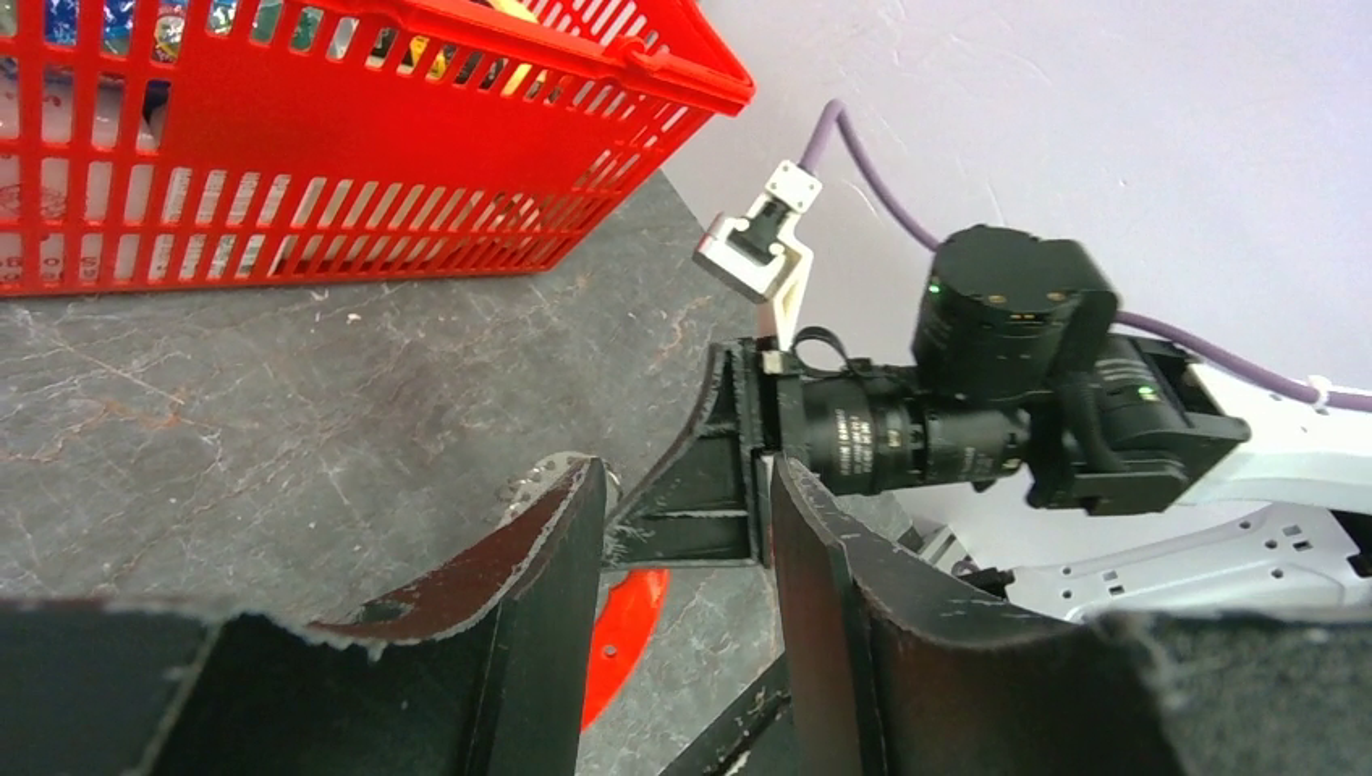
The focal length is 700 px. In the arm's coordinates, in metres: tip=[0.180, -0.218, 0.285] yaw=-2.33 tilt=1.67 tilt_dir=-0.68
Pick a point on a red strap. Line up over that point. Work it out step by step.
Red strap: pixel (625, 639)
Spot straight below the gripper: below the picture
Offset right in the picture ~ 0.091 m
Offset up in the picture ~ 0.061 m
Picture right, in the arm's axes = (cos(yaw), sin(yaw)) = (cos(-2.33), sin(-2.33)) = (-0.688, -0.725)
Picture up, in the arm's axes = (-sin(yaw), cos(yaw)) = (0.725, -0.688)
Move = offset right * picture right + offset up * picture up = 0.091 * (-0.688, -0.725) + 0.061 * (0.725, -0.688) = (-0.018, -0.108) m
Target = tip + move = (0.180, -0.218) + (-0.018, -0.108) = (0.162, -0.326) m
Length of the move = sqrt((-0.018)**2 + (-0.108)**2) = 0.109 m
Lined up before moving (within 0.02 m)? 0.109 >= 0.02, so no
